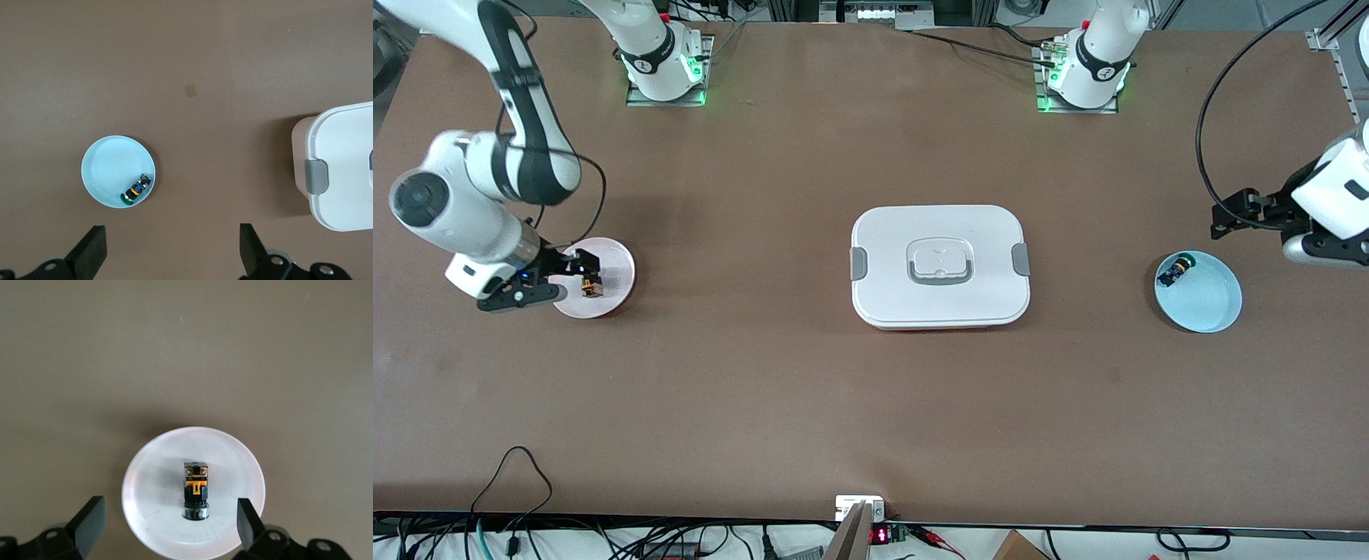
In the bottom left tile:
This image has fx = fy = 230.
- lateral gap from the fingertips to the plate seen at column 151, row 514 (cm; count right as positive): -3.7
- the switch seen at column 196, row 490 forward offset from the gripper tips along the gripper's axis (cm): 10.3
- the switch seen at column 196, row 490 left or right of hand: right
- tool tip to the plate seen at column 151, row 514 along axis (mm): 136
